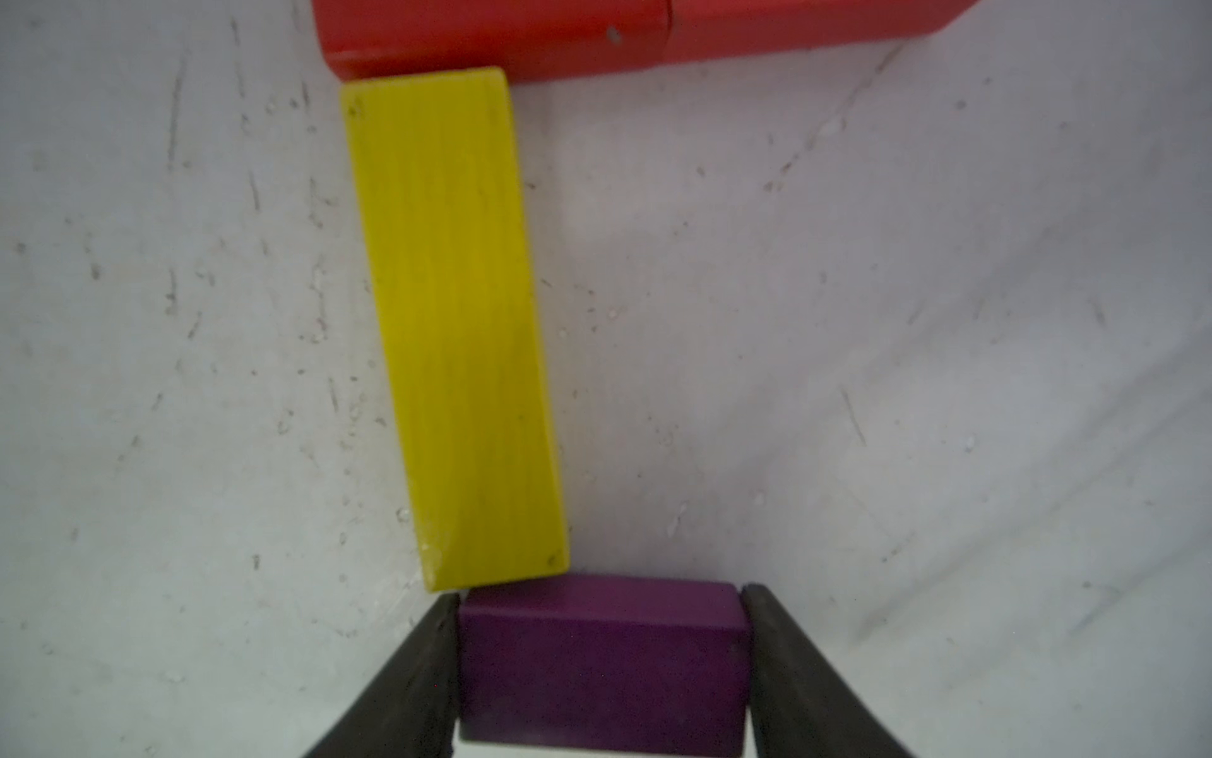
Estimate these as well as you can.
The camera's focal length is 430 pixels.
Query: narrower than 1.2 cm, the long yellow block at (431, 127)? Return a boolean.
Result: false
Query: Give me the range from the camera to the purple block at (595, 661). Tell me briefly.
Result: The camera is 8.4 cm from the purple block at (595, 661).
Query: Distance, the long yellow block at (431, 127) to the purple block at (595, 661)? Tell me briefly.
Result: I get 9.9 cm.
